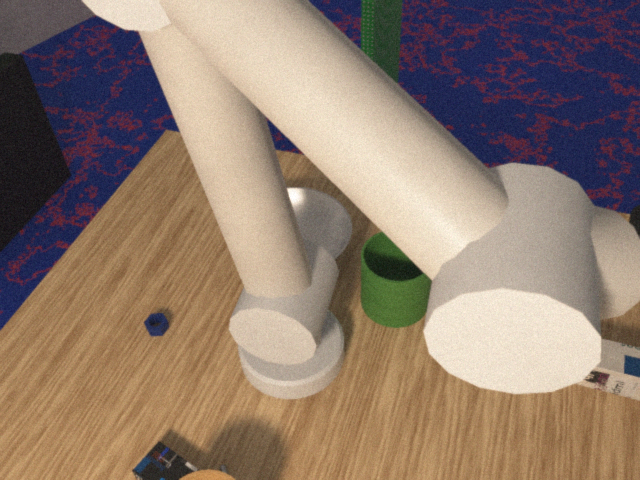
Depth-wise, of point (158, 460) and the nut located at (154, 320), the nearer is point (158, 460).
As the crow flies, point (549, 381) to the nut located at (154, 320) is 560 millimetres.
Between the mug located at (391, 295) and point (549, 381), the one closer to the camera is point (549, 381).
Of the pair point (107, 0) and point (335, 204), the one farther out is point (335, 204).
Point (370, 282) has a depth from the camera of 766 millimetres.
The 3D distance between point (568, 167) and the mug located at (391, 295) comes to 1905 millimetres.
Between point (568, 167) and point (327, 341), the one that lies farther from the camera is point (568, 167).
